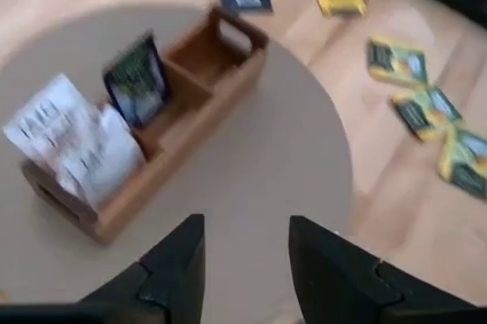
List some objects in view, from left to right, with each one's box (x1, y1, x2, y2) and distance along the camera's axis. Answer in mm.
1. white packet: [3, 74, 142, 210], 259 mm
2. wooden box: [22, 7, 268, 244], 406 mm
3. yellow and green packet: [367, 37, 427, 87], 462 mm
4. yellow and green packet: [391, 86, 463, 141], 433 mm

